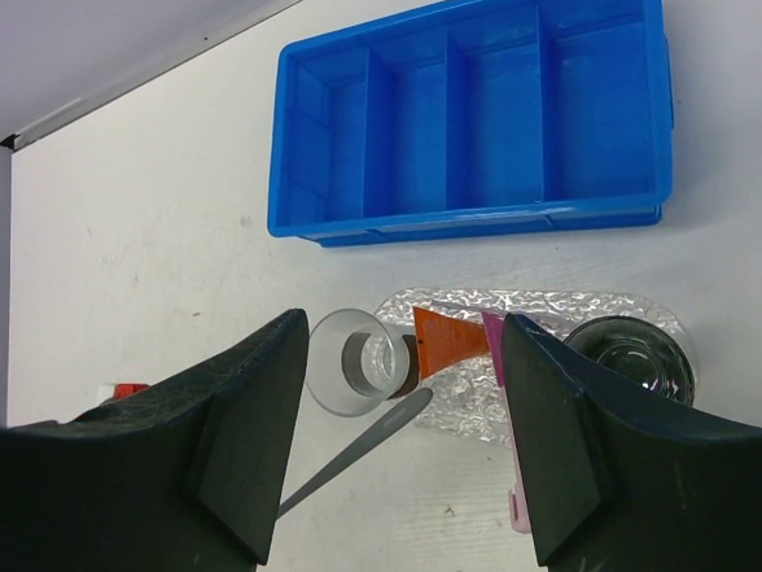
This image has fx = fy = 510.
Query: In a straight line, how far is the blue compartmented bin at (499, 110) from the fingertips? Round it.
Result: 39 cm.
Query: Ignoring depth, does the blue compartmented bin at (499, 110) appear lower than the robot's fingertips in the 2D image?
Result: No.
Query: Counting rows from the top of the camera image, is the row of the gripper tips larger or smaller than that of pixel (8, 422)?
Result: Smaller.
